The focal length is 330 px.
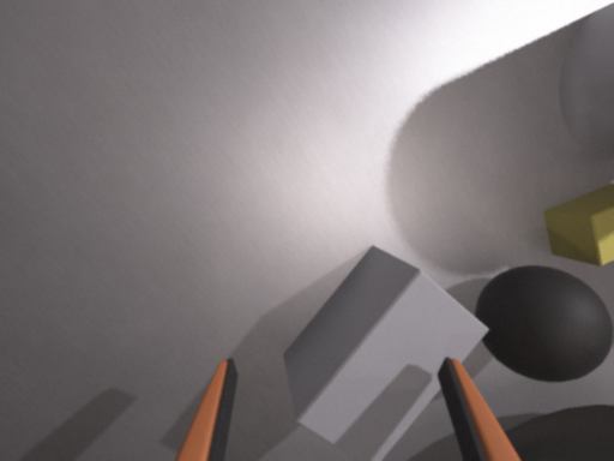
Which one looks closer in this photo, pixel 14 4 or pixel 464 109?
pixel 14 4

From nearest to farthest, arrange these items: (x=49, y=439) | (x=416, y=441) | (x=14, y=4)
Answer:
(x=14, y=4), (x=49, y=439), (x=416, y=441)

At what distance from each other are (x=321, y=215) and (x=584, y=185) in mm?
159

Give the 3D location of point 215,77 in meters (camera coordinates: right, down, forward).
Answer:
(-0.042, -0.071, 0.152)

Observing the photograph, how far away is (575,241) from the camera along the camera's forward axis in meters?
0.178

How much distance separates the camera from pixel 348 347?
13.1 cm

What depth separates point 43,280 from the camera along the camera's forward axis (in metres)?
0.152

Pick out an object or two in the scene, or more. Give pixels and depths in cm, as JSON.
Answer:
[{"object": "box", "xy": [375, 354], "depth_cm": 12.8}, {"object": "ball", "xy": [545, 323], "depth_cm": 14.4}, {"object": "block", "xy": [583, 227], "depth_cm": 17.1}]

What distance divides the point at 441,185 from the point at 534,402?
0.157m

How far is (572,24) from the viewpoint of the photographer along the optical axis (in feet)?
0.584

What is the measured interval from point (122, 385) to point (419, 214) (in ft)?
0.581

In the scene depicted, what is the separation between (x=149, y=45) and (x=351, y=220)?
0.124 m

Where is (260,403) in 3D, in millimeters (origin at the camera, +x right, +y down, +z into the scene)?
(-25, 95, 179)

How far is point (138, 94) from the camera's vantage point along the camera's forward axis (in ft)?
0.484

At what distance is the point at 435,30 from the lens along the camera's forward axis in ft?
0.544

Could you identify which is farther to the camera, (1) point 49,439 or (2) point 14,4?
(1) point 49,439

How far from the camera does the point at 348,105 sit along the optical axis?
0.164 meters

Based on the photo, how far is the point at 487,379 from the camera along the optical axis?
0.203 metres
